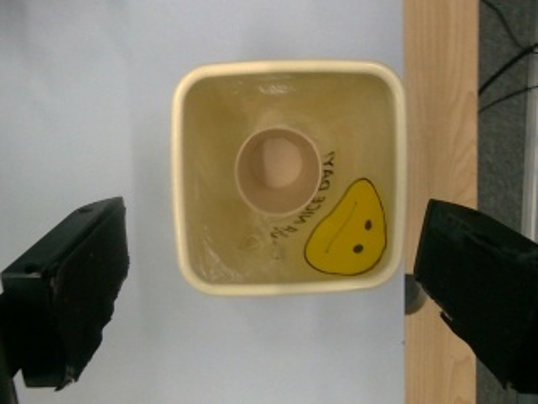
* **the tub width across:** 6.2 in.
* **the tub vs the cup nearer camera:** The tub.
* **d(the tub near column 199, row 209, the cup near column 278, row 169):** 5.4 in.
